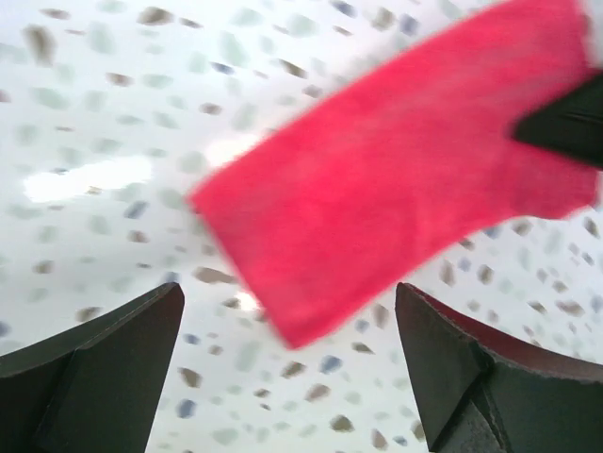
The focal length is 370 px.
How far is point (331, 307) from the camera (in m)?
0.295
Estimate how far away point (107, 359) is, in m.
0.092
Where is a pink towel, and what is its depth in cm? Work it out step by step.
Location: (396, 179)
Edges: (370, 72), (453, 242)
Apparent size = √((453 − 370)² + (242 − 72)²) = 189 px
Actual size ≈ 15.4 cm
Distance from the camera = focal length × actual size / apparent size = 370 × 15.4 / 189 = 30.1 cm
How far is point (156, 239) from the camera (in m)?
0.274
